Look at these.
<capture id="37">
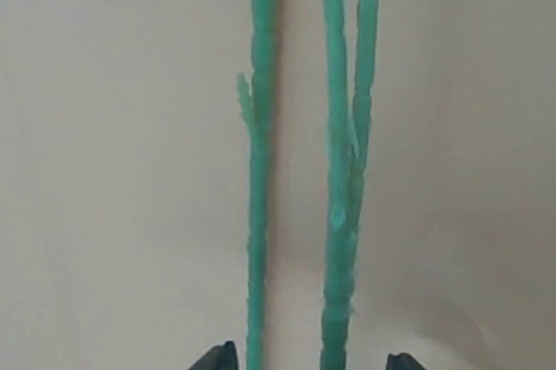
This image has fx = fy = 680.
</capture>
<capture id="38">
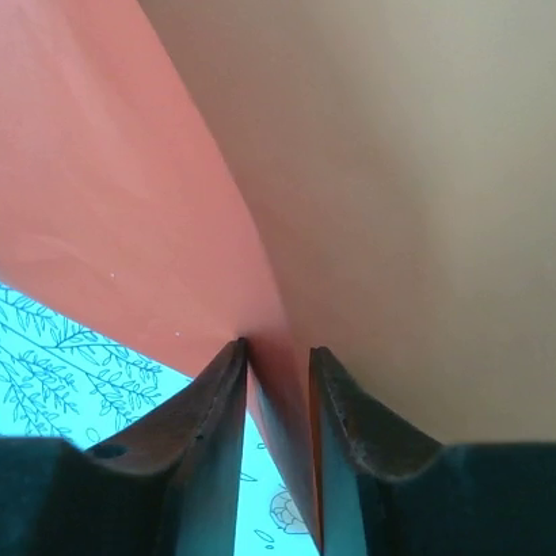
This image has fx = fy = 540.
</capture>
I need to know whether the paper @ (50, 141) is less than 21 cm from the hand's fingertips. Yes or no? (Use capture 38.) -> yes
